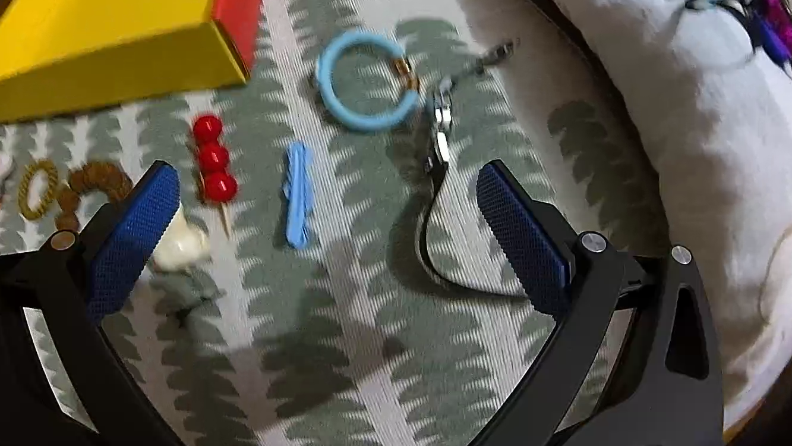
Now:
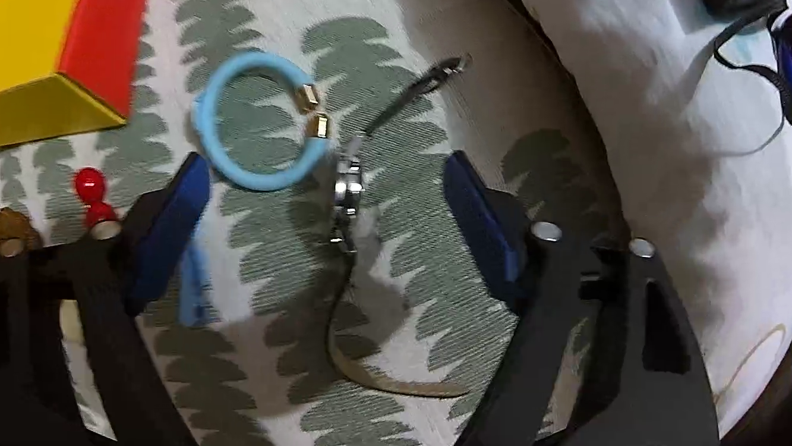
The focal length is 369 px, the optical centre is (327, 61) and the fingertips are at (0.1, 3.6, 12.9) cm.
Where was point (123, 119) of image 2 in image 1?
[245, 79]
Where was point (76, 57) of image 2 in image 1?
[226, 14]
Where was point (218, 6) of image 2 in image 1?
[325, 3]
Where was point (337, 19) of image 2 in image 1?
[418, 17]
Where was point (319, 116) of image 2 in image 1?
[411, 79]
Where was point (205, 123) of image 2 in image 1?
[324, 80]
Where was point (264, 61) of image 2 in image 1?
[369, 38]
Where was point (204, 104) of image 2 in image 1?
[322, 67]
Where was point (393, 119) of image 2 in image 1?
[464, 84]
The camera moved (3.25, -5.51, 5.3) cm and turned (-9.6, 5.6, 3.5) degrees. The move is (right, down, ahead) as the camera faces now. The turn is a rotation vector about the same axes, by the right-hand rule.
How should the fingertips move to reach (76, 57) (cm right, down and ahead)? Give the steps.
Match in image 1: (226, 14)
Lens distortion: significant, but it mostly cancels in the depth
With the camera's turn undone = (226, 14) rotated by (9.6, -5.6, -3.5) degrees = (177, -46)
Disparity in y = -46 - 57 = -103 px
Pixels from centre = -46 - 61 = -107 px
Depth = (focal length · move down - pixels from centre · move ahead) / disparity = (369 · (-5.51) - (-107) · 5.3) / (-103) = (-2033.19 - (-567.1)) / (-103) = -1466.09 / (-103) = 14.2 cm
Right of the camera ≈ -11.6 cm
Down from the camera ≈ -0.2 cm
Offset = (right, down, depth) - fingertips = (-11.6, -0.2, 14.2) - (0.1, 3.6, 12.9) = (-11.7, -3.8, 1.3) cm
Is that point where the fingertips would close? no
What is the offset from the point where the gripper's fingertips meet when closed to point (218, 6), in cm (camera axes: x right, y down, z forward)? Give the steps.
Match in image 1: (325, 3)
Lens distortion: small
With the camera's turn undone = (325, 3) rotated by (9.6, -5.6, -3.5) degrees = (282, -62)
Disparity in y = -62 - 6 = -68 px
Pixels from centre = -62 - 61 = -123 px
Depth = (focal length · move down - pixels from centre · move ahead) / disparity = (369 · (-5.51) - (-123) · 5.3) / (-68) = (-2033.19 - (-651.9)) / (-68) = -1381.29 / (-68) = 20.3 cm
Right of the camera ≈ -6.2 cm
Down from the camera ≈ -3.1 cm
Offset = (right, down, depth) - fingertips = (-6.2, -3.1, 20.3) - (0.1, 3.6, 12.9) = (-6.3, -6.7, 7.4) cm
Is that point where the fingertips would close? no
